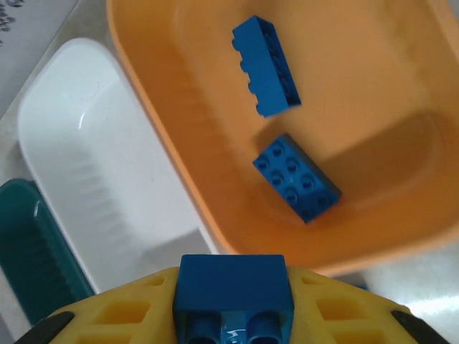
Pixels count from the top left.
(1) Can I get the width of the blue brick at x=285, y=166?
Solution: around 3.4 cm
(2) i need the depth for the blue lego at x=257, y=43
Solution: around 18.5 cm
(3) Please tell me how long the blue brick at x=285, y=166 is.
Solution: around 6.1 cm
